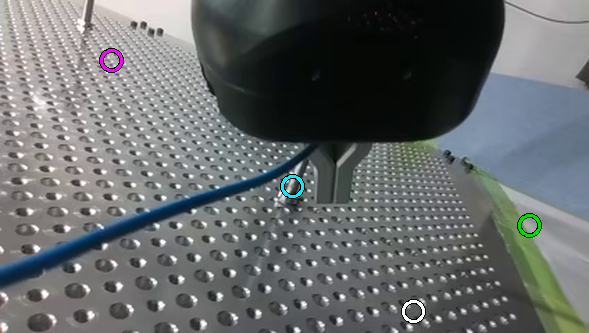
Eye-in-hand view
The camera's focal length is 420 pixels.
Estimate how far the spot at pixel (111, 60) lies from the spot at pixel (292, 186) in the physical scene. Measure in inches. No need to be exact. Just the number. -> 11
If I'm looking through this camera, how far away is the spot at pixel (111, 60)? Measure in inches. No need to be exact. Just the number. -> 18
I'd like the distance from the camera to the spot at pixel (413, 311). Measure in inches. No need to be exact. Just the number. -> 10
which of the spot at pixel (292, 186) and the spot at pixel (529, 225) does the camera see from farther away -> spot at pixel (529, 225)
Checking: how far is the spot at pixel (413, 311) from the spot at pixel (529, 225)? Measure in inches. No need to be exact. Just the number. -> 13
